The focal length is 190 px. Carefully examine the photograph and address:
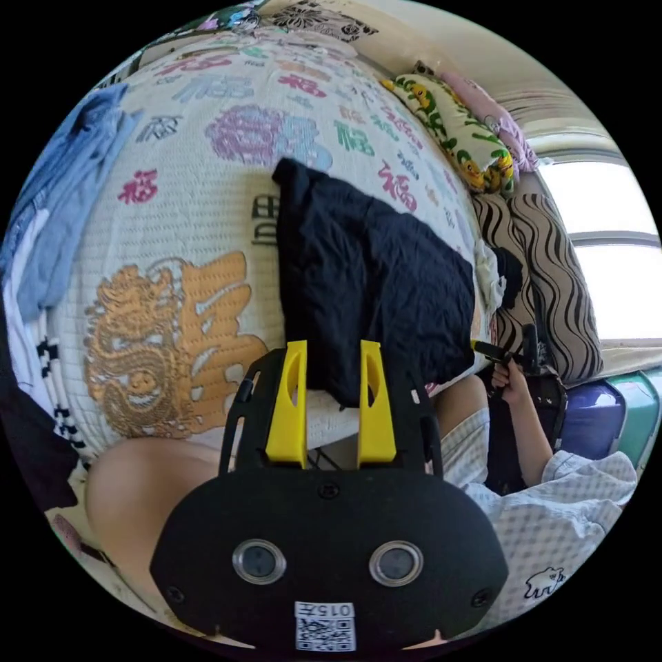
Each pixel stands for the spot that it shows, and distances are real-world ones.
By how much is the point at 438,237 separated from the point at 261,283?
1.275ft

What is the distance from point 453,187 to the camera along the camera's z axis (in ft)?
1.928

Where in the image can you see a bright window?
(607, 242)

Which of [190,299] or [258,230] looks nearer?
[190,299]

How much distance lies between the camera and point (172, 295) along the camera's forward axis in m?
0.137

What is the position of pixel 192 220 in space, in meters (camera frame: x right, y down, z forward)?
(-0.142, -0.118, 0.140)

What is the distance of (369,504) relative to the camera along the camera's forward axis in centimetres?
4.1

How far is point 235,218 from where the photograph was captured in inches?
6.50

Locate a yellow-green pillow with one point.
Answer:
(458, 131)

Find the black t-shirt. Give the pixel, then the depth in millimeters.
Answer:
(365, 276), 237 millimeters

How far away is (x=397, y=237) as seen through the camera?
0.877 ft

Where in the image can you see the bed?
[173,228]

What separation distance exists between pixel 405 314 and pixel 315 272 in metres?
0.169

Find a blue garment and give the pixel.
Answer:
(62, 199)

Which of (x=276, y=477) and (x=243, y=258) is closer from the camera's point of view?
(x=276, y=477)

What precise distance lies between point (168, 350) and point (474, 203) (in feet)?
4.638

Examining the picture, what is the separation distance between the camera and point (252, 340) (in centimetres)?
17.9

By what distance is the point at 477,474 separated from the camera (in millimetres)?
310

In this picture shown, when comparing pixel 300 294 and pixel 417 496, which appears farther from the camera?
pixel 300 294

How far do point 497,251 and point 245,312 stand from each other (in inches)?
39.81

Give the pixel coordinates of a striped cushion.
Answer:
(551, 289)

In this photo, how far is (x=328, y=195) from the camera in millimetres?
190

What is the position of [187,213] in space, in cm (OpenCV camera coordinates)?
(-14.8, -12.6, 13.7)
